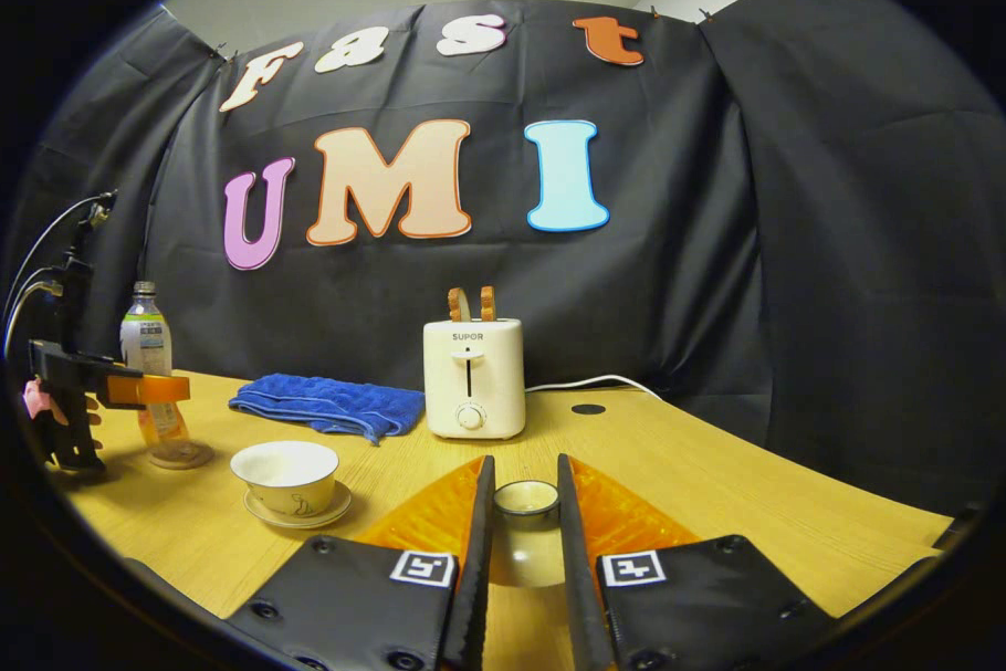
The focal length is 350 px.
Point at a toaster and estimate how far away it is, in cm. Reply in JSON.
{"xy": [474, 378], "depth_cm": 42.6}
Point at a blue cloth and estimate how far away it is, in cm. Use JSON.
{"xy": [327, 401], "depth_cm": 46.7}
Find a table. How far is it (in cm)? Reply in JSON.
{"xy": [708, 486], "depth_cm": 26.5}
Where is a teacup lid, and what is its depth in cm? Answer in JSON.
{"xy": [526, 501], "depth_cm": 11.3}
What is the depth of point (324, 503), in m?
0.20
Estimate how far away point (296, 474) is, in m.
0.21
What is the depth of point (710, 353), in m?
0.69
